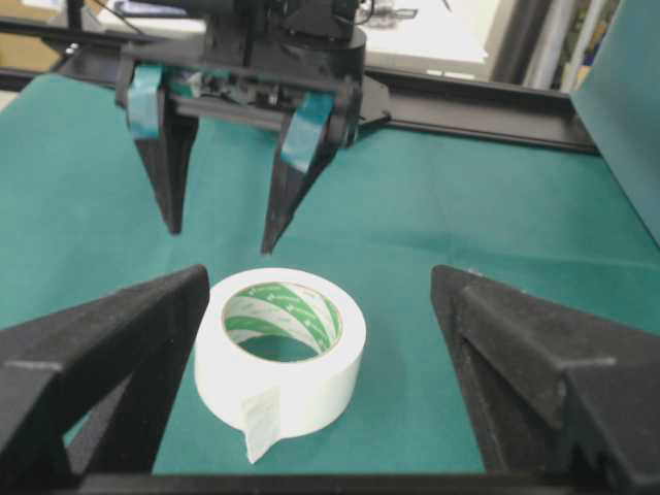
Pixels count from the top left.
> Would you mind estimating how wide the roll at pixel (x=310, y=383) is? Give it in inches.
approximately 4.6 inches
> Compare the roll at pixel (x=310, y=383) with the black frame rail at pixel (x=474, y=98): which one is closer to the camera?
the roll
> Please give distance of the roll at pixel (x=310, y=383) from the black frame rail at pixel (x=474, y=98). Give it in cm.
approximately 65.7 centimeters
